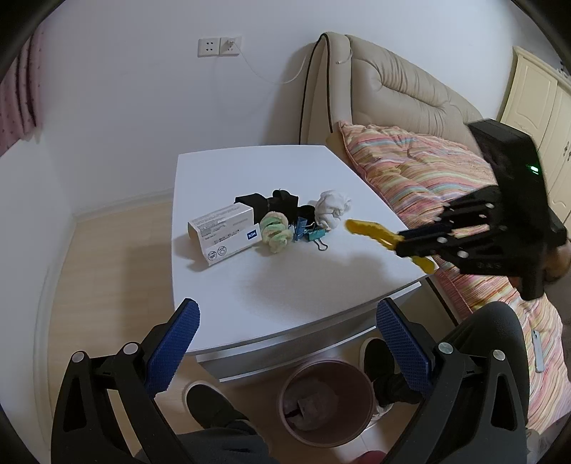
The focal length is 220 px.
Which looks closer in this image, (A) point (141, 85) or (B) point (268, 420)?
(B) point (268, 420)

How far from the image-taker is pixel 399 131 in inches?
27.72

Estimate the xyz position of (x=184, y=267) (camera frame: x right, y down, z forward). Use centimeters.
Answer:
(-11.4, 2.6, 22.1)

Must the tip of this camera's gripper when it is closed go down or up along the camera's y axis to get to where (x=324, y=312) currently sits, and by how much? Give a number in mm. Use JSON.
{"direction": "down", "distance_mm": 34}

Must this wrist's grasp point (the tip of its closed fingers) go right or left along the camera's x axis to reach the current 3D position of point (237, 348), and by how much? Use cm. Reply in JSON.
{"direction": "left", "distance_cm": 5.4}

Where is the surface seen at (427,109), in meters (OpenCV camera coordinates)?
(0.695, -0.666, 0.782)

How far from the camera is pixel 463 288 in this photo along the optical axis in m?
0.38

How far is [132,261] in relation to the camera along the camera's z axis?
2.417 feet

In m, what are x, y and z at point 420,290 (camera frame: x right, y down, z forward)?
(0.353, 0.127, 0.504)

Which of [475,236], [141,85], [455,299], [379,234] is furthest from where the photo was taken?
[141,85]

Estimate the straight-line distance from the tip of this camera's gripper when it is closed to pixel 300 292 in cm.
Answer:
9.5

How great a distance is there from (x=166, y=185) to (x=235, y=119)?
0.46 metres

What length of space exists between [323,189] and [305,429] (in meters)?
0.59

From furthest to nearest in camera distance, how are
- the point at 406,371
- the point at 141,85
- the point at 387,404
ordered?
1. the point at 141,85
2. the point at 387,404
3. the point at 406,371

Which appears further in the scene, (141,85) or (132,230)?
(132,230)

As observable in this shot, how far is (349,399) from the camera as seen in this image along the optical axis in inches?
17.76

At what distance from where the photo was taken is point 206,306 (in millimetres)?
196

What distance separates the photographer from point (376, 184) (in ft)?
2.03

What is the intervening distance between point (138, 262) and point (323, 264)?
2.666ft

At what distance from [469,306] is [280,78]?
41.24 inches

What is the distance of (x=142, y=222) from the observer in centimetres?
88.2

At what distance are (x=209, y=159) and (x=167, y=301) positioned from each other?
1.730 ft

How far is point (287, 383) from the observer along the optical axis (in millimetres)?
382

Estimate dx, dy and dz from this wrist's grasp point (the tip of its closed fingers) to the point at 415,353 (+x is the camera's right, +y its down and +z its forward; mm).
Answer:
(49, 8, -63)

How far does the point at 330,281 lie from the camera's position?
0.780ft

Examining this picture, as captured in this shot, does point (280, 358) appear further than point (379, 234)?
Yes

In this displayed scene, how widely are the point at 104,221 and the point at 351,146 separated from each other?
1.21m
